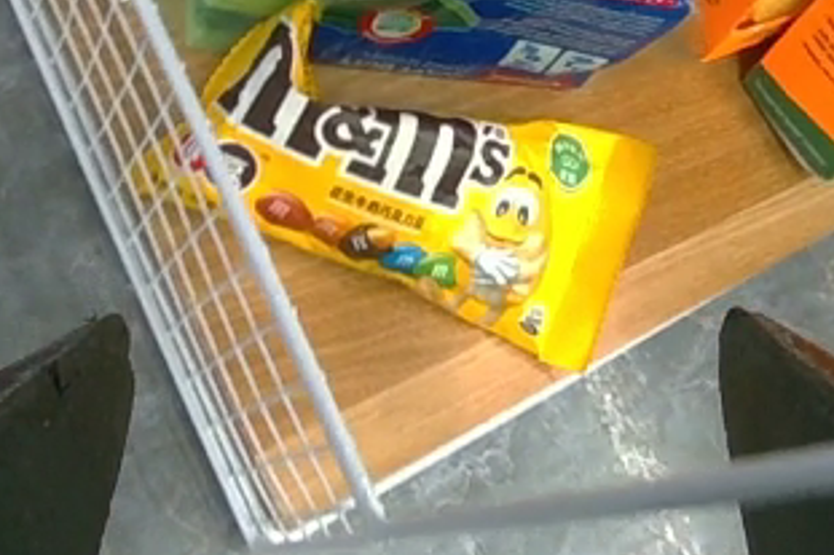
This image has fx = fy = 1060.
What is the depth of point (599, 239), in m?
0.287
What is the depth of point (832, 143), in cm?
34.2
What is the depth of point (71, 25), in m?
0.272
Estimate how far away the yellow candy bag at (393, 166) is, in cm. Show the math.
Physical size ≈ 12.0 cm
Edge pixels: (206, 86), (620, 263)
Apparent size = √((620 - 206)² + (263 - 86)²) = 450 px
Distance = focal length · physical size / apparent size = 1060 · 12.0 / 450 = 28.3 cm
